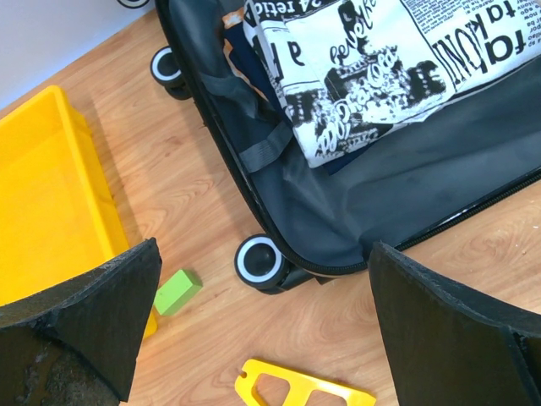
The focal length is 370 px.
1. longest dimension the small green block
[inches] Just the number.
2.2
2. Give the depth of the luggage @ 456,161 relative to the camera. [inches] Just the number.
12.6
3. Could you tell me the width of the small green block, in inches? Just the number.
1.2
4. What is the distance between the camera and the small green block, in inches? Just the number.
15.7
